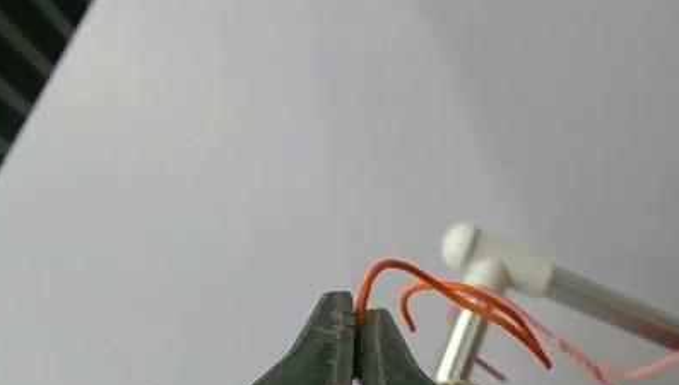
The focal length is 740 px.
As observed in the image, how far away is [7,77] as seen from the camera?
7.685 ft

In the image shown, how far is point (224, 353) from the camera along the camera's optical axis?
56.0 cm

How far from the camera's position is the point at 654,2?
61.3 centimetres

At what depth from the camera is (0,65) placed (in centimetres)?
229.3

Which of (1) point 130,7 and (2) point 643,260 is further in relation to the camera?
(1) point 130,7

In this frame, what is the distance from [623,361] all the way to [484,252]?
6.72 inches

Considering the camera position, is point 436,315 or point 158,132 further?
point 158,132

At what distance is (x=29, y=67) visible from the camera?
2.423 metres

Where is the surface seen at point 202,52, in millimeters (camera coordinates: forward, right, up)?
(625, -114, 116)

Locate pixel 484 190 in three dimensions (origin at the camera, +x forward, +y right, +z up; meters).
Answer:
(0.582, 0.115, 0.001)

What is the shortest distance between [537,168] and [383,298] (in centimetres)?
16.0

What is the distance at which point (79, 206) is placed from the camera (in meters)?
0.596

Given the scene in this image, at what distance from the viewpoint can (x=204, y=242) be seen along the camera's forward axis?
0.583m

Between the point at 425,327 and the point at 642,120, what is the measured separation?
242 mm

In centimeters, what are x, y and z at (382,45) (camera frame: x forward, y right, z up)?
(61.8, 3.6, 12.1)

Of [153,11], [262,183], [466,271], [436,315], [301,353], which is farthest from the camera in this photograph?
[153,11]

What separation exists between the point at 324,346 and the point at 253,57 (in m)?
0.532

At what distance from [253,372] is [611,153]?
12.93 inches

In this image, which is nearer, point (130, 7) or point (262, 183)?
point (262, 183)

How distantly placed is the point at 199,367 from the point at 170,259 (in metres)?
0.087

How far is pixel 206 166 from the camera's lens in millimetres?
599

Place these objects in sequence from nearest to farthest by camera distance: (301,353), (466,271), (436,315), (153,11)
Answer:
(301,353) → (466,271) → (436,315) → (153,11)

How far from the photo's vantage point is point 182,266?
1.901 feet
